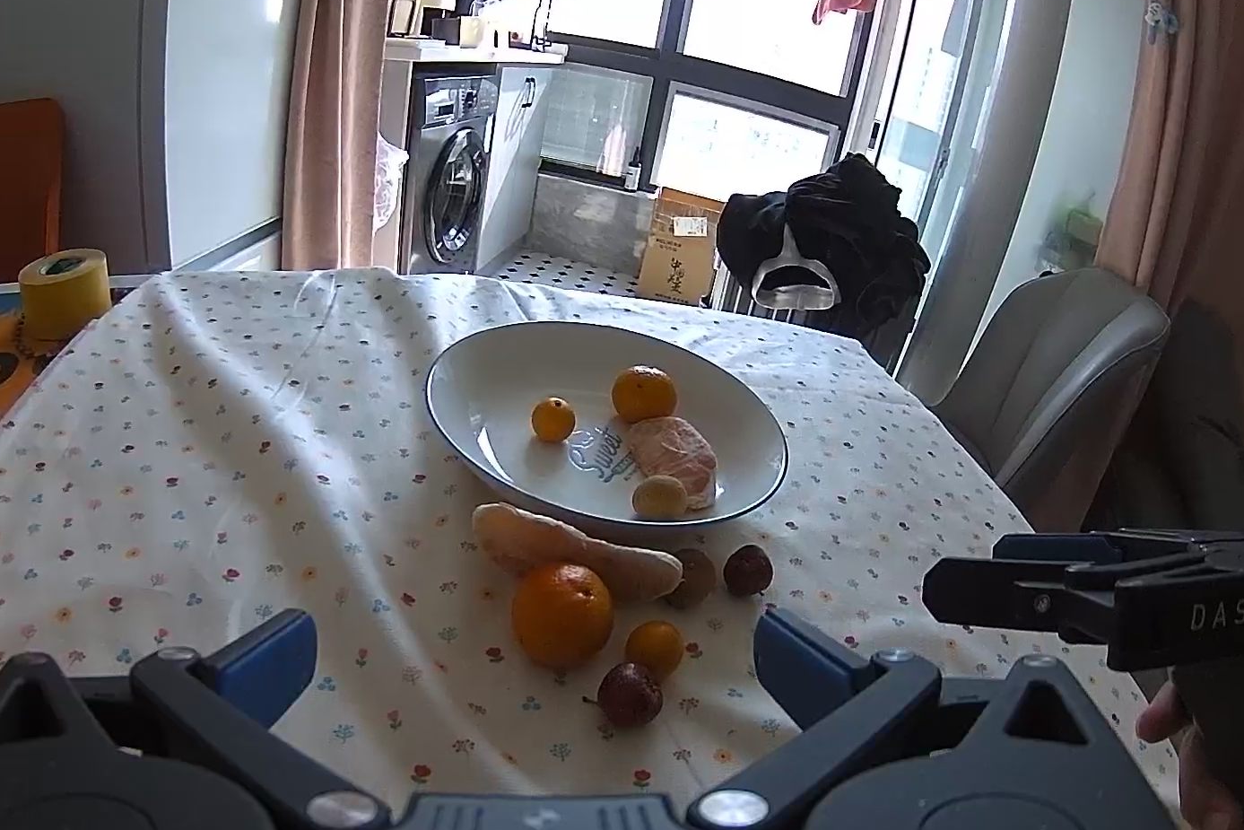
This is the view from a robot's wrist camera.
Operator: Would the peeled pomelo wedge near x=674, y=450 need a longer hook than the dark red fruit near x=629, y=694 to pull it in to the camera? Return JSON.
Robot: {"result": "yes"}
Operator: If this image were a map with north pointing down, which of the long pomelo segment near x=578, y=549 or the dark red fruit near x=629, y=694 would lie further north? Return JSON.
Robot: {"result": "the dark red fruit"}
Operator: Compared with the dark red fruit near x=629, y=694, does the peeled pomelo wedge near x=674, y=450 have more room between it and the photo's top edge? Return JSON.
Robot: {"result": "no"}
